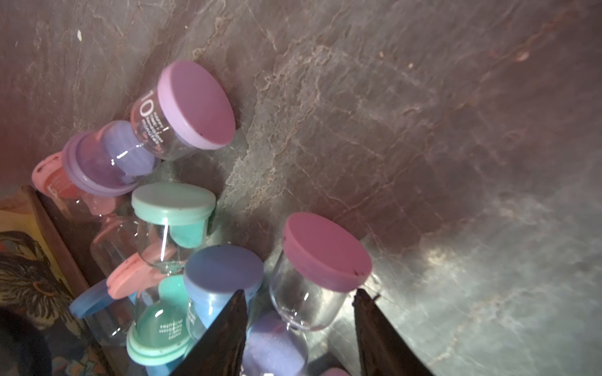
From the hand camera's perspective, the purple-capped hourglass at (276, 348) is offset from the gripper centerline by 3.1 cm down.
For alignment with the purple-capped hourglass at (276, 348), the direction of travel is left.
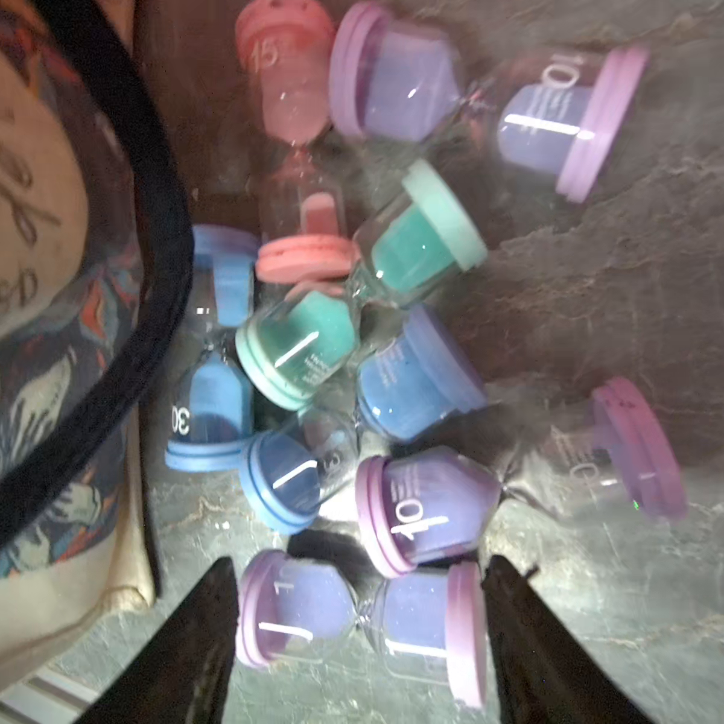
From the hand camera's perspective, the purple hourglass at (301, 608) is offset from the gripper centerline by 7.8 cm down.
For alignment with the purple hourglass at (301, 608), the direction of travel is left.
